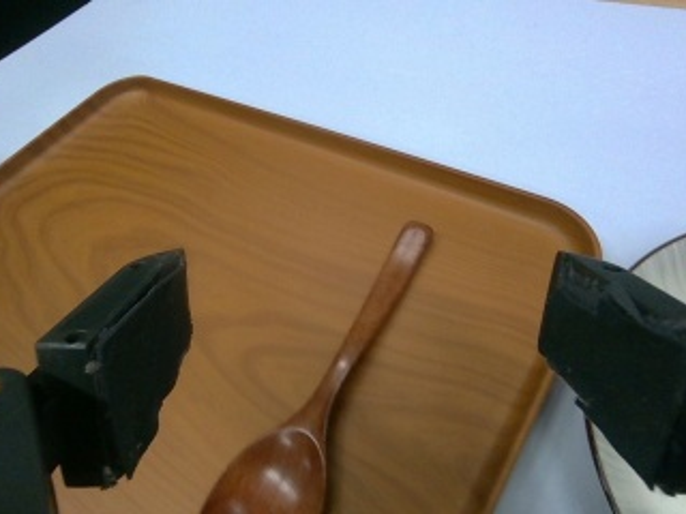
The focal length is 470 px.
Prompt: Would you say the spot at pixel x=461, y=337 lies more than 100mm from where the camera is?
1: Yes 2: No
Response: 1: Yes

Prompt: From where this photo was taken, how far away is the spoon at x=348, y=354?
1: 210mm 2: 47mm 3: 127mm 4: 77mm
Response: 1: 210mm

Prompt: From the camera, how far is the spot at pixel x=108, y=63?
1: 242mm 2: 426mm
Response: 2: 426mm

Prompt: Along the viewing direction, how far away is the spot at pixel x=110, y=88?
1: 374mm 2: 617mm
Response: 1: 374mm

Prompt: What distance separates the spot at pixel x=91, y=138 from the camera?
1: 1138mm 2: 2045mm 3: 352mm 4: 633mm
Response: 3: 352mm

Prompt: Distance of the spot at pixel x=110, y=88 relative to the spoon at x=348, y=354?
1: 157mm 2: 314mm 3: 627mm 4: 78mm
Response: 2: 314mm

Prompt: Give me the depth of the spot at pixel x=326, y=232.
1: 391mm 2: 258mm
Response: 2: 258mm

